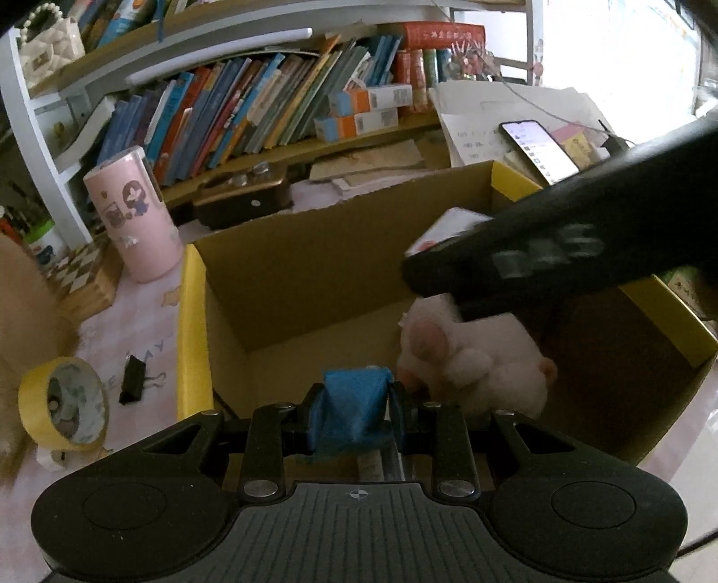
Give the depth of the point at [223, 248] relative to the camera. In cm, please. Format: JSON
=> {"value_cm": 20.6}
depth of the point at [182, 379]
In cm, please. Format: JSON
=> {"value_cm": 12.3}
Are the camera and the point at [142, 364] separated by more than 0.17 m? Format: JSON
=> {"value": true}
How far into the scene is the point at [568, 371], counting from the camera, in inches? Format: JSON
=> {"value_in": 8.7}
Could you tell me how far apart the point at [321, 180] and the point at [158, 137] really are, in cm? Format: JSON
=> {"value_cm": 30.0}
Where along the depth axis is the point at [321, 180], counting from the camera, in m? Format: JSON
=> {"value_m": 0.496}
